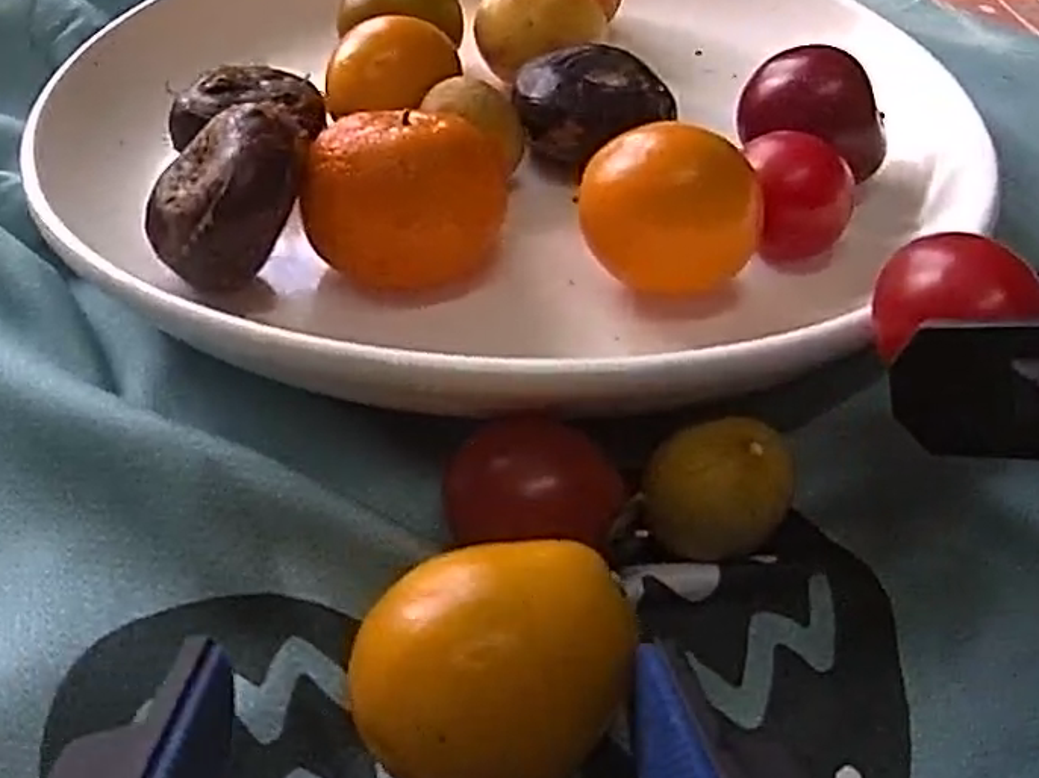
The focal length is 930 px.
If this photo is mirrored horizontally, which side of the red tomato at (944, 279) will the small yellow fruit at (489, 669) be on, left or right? Right
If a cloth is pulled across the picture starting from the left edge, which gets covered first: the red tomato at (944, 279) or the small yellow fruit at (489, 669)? The small yellow fruit
